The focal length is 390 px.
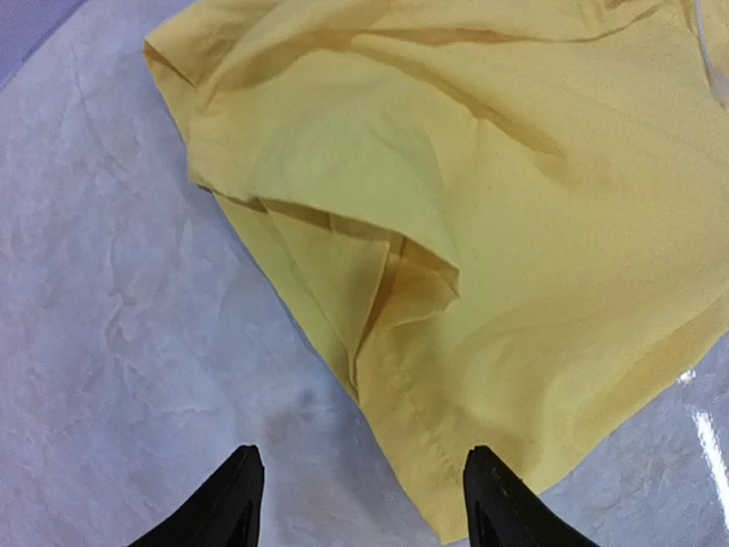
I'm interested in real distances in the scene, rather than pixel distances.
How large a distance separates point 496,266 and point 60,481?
0.285 meters

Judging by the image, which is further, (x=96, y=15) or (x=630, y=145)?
(x=96, y=15)

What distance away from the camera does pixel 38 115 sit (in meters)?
0.180

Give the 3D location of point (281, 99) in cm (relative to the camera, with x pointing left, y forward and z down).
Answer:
(3.5, 15.5, -7.3)

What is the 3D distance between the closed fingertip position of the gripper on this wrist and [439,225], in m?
0.083

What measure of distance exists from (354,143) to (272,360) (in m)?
0.103

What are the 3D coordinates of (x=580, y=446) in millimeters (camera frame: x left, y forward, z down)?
(-111, 161, 91)

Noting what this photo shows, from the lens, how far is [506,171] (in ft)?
0.536

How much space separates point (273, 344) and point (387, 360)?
53mm

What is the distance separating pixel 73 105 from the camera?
180mm

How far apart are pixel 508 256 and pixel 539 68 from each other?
3.80 inches

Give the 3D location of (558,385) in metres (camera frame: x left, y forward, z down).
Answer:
(-0.089, 0.154, 0.053)

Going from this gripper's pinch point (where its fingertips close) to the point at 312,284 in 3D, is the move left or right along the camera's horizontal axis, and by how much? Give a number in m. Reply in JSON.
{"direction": "left", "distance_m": 0.021}

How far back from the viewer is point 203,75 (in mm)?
167

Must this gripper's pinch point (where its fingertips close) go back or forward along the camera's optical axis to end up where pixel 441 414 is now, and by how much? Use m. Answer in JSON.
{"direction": "forward", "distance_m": 0.066}

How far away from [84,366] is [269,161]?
155mm

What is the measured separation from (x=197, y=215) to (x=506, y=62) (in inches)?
6.62

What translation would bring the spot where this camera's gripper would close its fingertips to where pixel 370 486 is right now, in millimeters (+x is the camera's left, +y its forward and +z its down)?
(-4, 77, 54)

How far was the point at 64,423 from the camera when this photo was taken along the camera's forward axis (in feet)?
0.561

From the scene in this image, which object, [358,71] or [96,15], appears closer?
[358,71]

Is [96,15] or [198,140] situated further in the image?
[96,15]

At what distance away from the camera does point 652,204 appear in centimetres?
15.4

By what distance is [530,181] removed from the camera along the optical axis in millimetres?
162

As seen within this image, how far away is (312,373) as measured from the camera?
173 millimetres

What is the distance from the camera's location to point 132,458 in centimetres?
17.0
